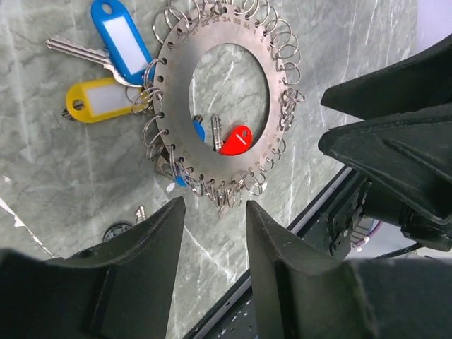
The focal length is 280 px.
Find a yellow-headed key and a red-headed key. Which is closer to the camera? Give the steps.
Yellow-headed key: at (96, 100), depth ≈ 15.8 cm
Red-headed key: at (239, 141), depth ≈ 23.1 cm
Comparison: 15.8 < 23.1
Closer: yellow-headed key
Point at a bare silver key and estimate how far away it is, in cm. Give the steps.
Position in the image: (215, 121)
Edges: (215, 115), (218, 151)
Apparent size = √((218 - 215)² + (151 - 115)²) = 36 px
Physical size ≈ 2.9 cm
Distance from the camera = focal length × physical size / apparent size = 280 × 2.9 / 36 = 22.6 cm
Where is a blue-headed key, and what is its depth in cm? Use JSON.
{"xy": [131, 56], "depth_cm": 16.0}
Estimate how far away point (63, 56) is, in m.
0.144
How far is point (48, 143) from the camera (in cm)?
14.8
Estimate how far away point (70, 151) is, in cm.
15.6
